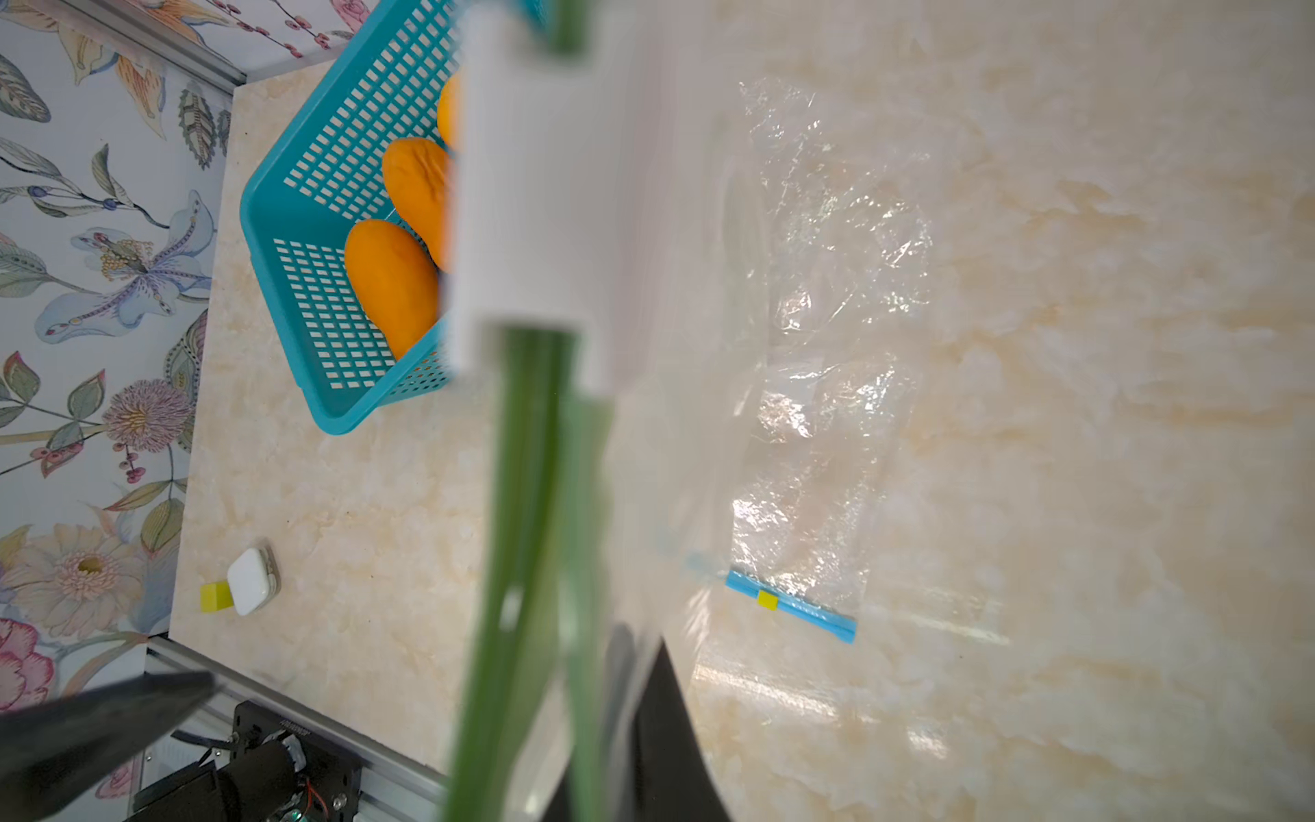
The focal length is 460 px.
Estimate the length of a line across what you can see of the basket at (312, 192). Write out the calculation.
Physical size ≈ 30.7 cm
Edge pixels: (339, 434), (351, 41)
Apparent size = sqrt((351 - 339)^2 + (434 - 41)^2) = 393 px
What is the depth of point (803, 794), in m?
0.323
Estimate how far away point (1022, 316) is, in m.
0.292
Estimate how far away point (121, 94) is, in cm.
56.5
